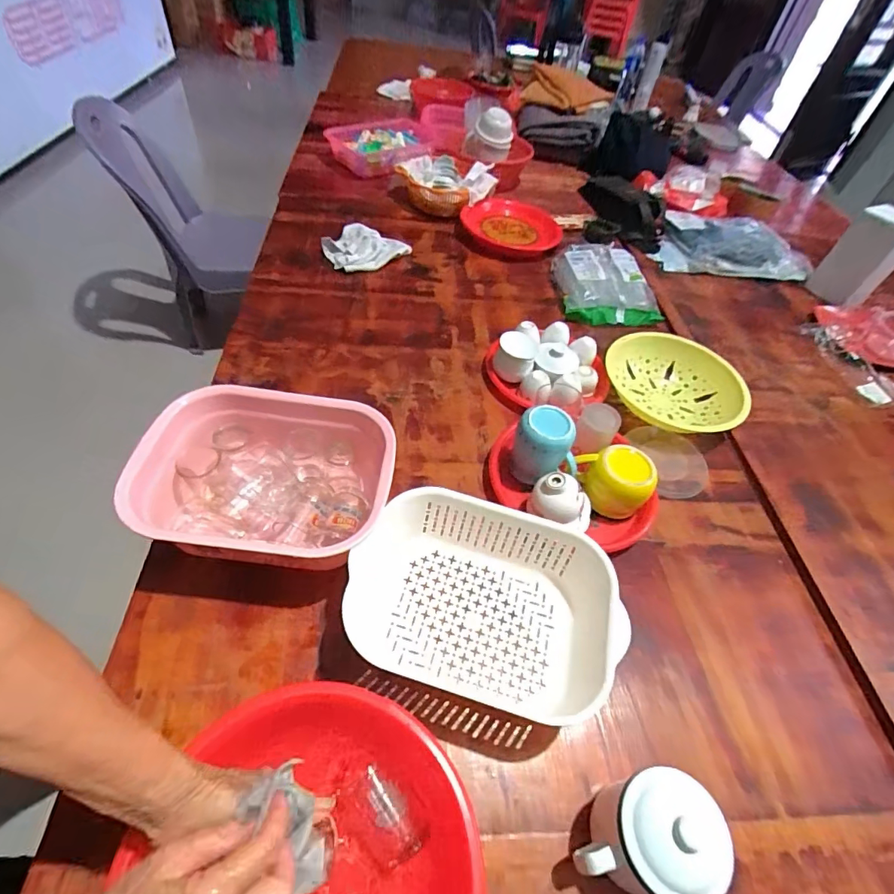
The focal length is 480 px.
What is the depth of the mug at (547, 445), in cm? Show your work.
Opposite edges: (532, 407), (532, 486)
Physical size: about 11.9 cm
Size in the image = 486 - 407 = 79 px
Depth = focal length * physical size / size in the image = 480 * 11.9 / 79 = 72.3 cm
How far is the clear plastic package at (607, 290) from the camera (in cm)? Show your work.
Opposite edges: (553, 259), (662, 320)
Physical size: about 28.3 cm
Size in the image = sqrt((662 - 553)^2 + (320 - 259)^2) = 125 px
Depth = focal length * physical size / size in the image = 480 * 28.3 / 125 = 108.7 cm
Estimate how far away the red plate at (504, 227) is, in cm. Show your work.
Opposite edges: (459, 215), (560, 242)
Physical size: about 27.1 cm
Size in the image = sqrt((560 - 459)^2 + (242 - 215)^2) = 105 px
Depth = focal length * physical size / size in the image = 480 * 27.1 / 105 = 123.9 cm
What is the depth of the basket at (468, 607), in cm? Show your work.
Opposite edges: (349, 551), (628, 647)
Physical size: about 35.0 cm
Size in the image = sqrt((628 - 349)^2 + (647 - 551)^2) = 295 px
Depth = focal length * physical size / size in the image = 480 * 35.0 / 295 = 56.9 cm
